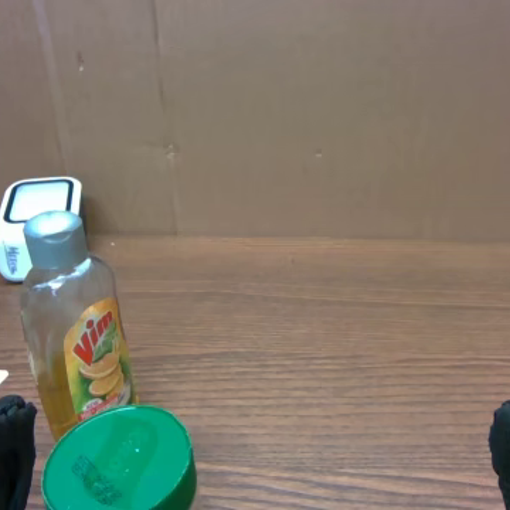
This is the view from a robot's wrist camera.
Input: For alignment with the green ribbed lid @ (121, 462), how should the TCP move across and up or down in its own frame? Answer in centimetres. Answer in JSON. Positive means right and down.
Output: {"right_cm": -6.9, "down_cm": 10.1}
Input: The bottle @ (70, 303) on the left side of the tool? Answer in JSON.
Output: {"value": true}
